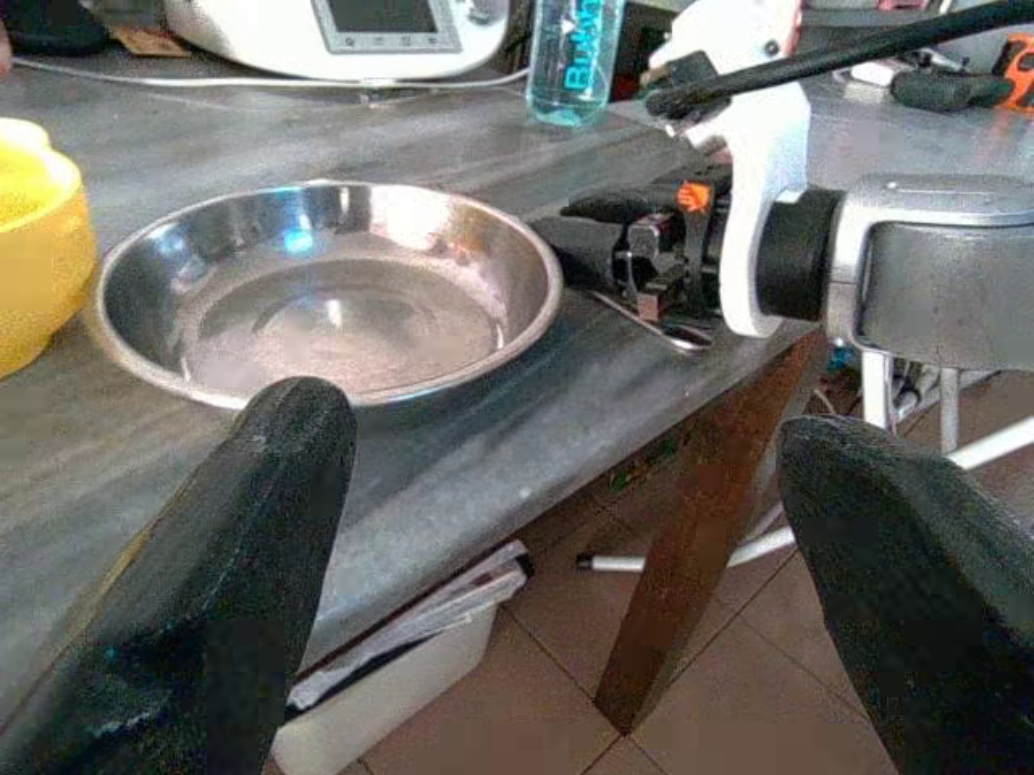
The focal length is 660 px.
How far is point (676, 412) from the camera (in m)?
0.249
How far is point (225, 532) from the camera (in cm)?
6.4
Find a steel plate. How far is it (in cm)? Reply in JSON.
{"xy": [325, 291], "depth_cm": 27.2}
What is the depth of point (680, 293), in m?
0.257
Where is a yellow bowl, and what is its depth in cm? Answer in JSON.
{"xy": [34, 242], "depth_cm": 19.0}
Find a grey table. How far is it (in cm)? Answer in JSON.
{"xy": [483, 436], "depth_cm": 22.2}
